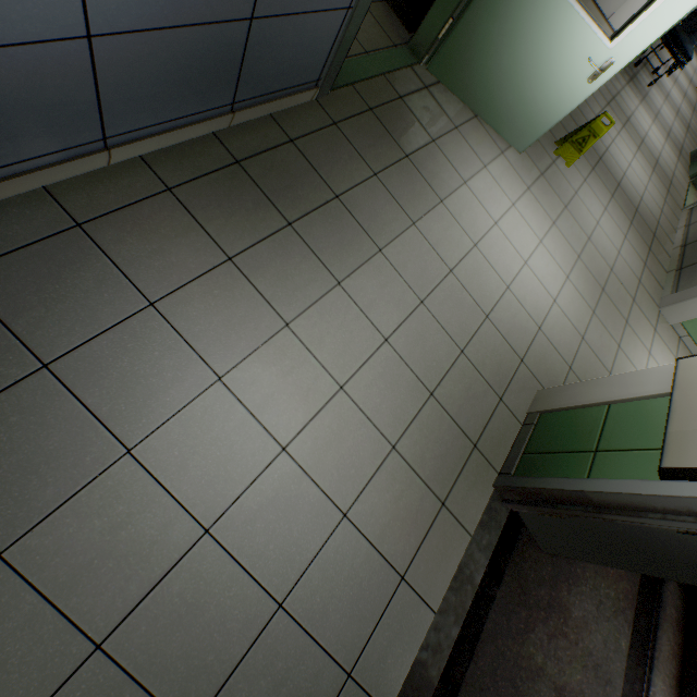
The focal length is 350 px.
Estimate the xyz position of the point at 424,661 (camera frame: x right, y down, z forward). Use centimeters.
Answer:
(41, 170, 189)

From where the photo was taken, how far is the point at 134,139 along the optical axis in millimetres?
1848

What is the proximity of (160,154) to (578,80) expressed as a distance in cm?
385

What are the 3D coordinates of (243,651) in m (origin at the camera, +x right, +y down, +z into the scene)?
(-0.46, 1.33, 1.52)

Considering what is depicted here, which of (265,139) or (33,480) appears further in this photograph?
(265,139)

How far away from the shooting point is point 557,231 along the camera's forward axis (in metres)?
4.03

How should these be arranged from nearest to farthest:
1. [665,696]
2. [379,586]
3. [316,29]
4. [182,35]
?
[182,35] → [379,586] → [316,29] → [665,696]

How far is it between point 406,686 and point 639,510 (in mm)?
1507

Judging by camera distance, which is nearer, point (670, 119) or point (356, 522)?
point (356, 522)

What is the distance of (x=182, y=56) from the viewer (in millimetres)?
1647

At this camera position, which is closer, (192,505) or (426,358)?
(192,505)

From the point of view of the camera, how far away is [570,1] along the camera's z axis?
9.57 ft

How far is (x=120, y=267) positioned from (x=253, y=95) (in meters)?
1.41

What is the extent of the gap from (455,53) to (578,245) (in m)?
2.51

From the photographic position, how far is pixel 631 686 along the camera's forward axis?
248 centimetres

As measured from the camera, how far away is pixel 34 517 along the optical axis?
134 centimetres

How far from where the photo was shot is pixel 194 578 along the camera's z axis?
1516 mm

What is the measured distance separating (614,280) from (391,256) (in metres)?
3.50

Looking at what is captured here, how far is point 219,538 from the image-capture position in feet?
5.26

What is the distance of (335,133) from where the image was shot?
9.00ft

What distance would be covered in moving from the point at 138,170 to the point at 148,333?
946mm

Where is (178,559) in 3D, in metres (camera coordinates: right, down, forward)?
(-0.74, 0.91, 1.51)

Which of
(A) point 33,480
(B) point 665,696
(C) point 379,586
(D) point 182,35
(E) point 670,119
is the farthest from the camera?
(E) point 670,119
